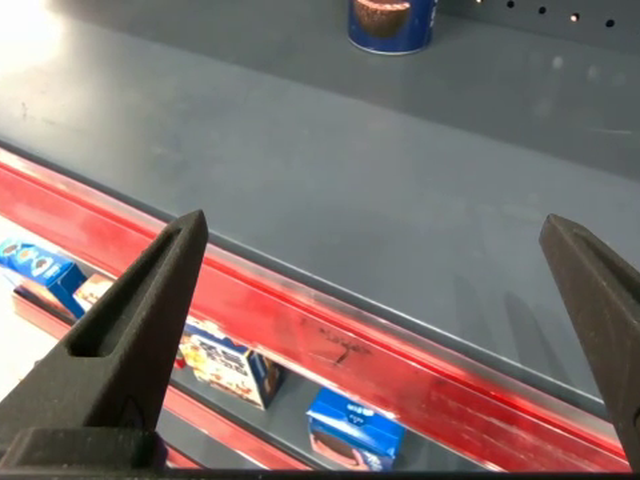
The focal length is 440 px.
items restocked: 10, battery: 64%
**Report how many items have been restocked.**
10 items

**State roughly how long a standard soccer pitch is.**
A standard soccer pitch is about 105 metres long.

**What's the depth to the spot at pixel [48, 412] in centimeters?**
6.8 cm.

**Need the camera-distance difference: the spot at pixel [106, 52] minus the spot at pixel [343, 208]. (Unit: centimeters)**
12.0 cm.

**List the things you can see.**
gripper fingers, shelves, a blue can, small boxes

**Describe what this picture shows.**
A dark two-fingered gripper is held in front of grey shelves with red front edges, with a blue can on the upper shelf and several small boxes lower down.

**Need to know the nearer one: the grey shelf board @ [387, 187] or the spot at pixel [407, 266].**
The spot at pixel [407, 266].

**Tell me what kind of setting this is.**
It looks like a set of store-style shelves with grey boards and red edge strips.

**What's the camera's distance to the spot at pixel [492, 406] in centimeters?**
17.8 cm.

